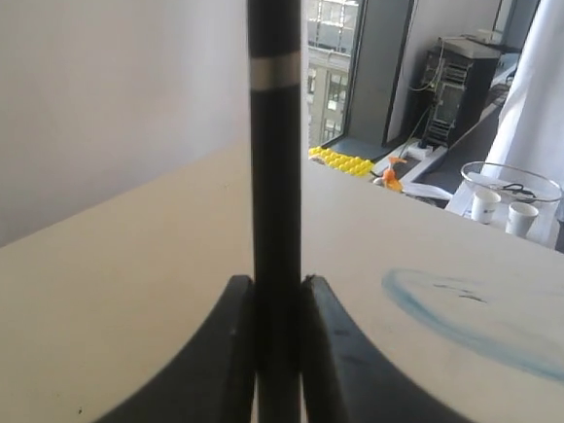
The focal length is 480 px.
how far apart pixel (x=488, y=86) and the handle at (x=276, y=165)
~274.5 cm.
Who's farther from the camera here, pixel (x=488, y=86) or the handle at (x=276, y=165)?
Pixel (x=488, y=86).
In this image, which is closer: pixel (x=335, y=79) or pixel (x=341, y=226)?
Pixel (x=341, y=226).
Out of pixel (x=182, y=1) and pixel (x=273, y=347), which is closer in?
Pixel (x=273, y=347).
